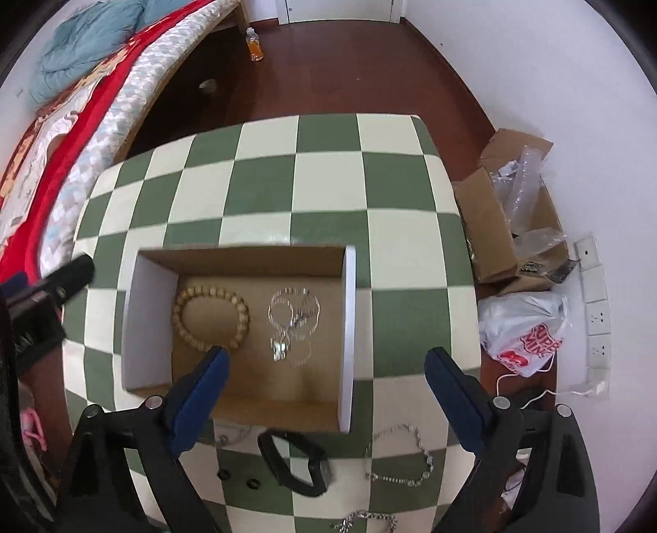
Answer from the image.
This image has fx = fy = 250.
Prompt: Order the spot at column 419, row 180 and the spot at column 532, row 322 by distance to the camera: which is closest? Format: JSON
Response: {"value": "spot at column 419, row 180"}

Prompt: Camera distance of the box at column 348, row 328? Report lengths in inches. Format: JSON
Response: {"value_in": 6.0}

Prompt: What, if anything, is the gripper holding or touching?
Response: The gripper is not holding anything.

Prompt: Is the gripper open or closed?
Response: The gripper is open.

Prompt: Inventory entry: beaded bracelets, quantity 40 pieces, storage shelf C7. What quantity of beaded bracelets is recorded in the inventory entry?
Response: The recorded quantity is 40 pieces.

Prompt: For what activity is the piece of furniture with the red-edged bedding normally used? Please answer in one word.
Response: Sleeping

